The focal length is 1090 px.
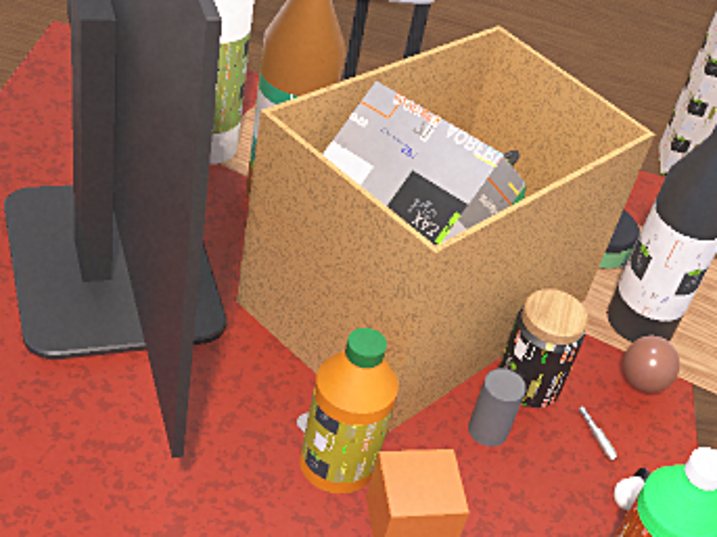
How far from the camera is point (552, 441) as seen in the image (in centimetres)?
99.0

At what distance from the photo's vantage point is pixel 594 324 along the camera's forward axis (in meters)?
1.115

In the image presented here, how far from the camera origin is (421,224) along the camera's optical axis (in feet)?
2.968

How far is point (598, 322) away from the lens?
1118 mm

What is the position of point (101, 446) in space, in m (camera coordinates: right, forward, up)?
(-0.204, 0.917, -0.143)

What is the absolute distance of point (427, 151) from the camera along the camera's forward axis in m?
0.926

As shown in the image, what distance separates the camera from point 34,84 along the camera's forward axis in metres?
1.250

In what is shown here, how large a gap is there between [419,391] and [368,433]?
4.29 inches

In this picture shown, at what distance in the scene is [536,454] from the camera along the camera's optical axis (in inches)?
38.43

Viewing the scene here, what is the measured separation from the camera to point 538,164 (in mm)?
1108

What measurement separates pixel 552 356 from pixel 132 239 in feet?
1.204

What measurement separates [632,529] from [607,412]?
20.8 centimetres

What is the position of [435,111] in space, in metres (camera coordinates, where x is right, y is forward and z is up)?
(0.077, 1.090, 0.155)

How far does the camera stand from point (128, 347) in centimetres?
98.7

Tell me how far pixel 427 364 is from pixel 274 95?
1.014 feet

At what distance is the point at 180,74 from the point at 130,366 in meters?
0.400

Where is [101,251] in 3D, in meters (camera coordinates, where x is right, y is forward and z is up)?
(-0.223, 1.013, 0.014)
